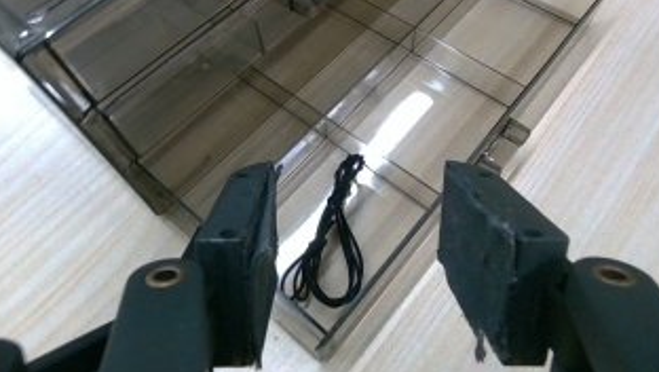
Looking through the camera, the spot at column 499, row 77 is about 9.3 in away.
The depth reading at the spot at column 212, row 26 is 6.9 in.
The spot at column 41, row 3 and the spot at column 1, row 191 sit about 5.1 in from each other.
